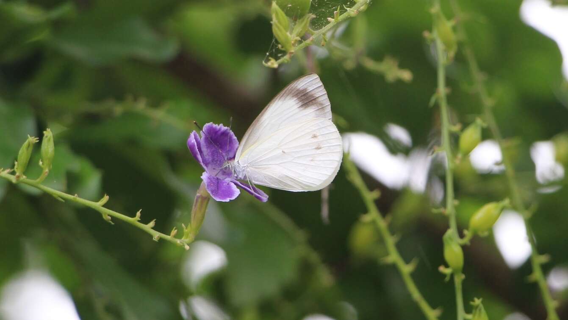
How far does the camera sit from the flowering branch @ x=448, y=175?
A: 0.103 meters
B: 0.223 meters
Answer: B
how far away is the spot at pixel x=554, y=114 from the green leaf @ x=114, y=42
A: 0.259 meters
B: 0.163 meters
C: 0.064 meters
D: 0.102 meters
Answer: B
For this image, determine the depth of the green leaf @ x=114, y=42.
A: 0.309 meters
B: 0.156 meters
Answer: A
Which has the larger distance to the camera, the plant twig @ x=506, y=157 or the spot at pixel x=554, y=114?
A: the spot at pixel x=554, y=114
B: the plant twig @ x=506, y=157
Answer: A
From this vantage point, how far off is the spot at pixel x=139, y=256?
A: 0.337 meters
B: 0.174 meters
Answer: A
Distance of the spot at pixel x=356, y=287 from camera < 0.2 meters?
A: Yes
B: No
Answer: B
